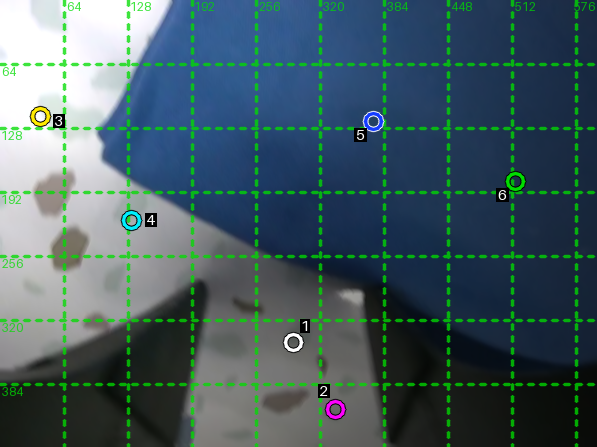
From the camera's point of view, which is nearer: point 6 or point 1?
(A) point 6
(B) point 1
(A)
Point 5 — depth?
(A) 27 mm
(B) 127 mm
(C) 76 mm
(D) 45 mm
(B)
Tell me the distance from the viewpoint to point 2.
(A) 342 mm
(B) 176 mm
(B)
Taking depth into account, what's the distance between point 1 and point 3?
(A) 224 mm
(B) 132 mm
(B)
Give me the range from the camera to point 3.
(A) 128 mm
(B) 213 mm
(A)
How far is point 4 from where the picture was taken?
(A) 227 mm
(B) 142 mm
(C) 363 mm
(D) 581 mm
(B)
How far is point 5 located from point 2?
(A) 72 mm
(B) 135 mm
(B)
